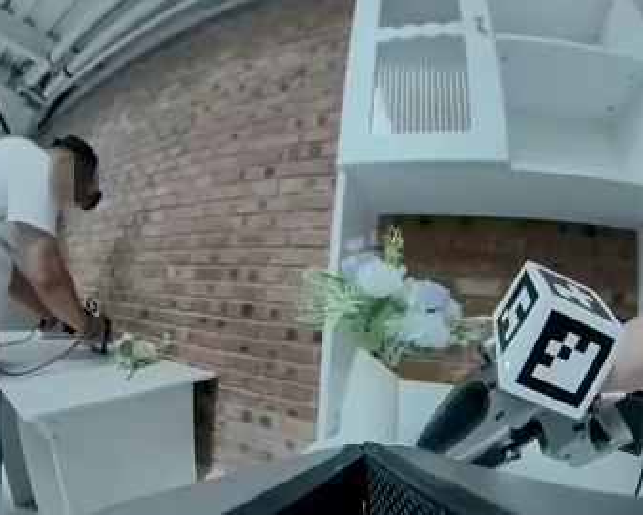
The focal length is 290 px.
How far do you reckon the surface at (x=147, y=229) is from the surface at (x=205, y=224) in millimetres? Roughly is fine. 349
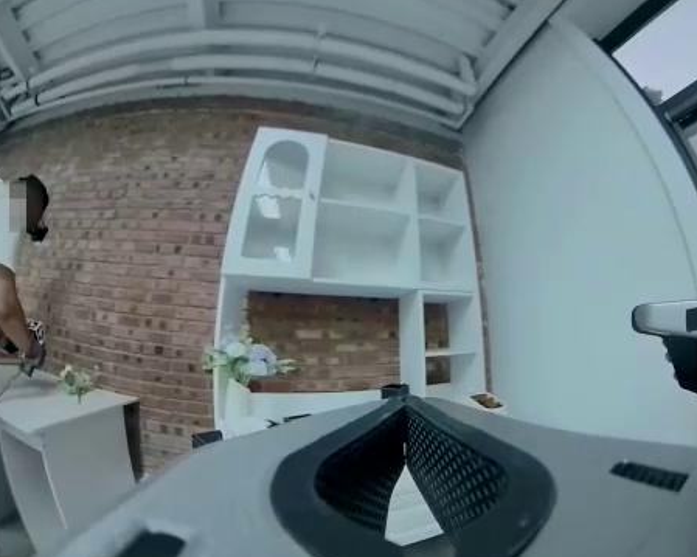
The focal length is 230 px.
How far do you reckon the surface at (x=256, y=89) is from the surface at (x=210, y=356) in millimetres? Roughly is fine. 1632
